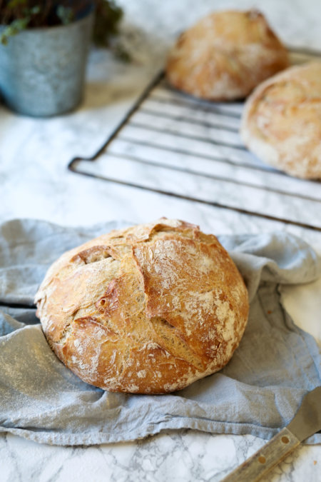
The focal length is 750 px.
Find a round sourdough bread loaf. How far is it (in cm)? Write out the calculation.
Location: (144, 307)
Endpoints: (40, 318), (247, 297)
Apparent size = sqrt((247 - 40)**2 + (318 - 297)**2) = 208 px
True size ~ 19.5 cm
Depth = focal length * true size / apparent size = 750 * 19.5 / 208 = 70.3 cm
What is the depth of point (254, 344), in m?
0.764
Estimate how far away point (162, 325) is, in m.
0.696
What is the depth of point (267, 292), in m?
0.821
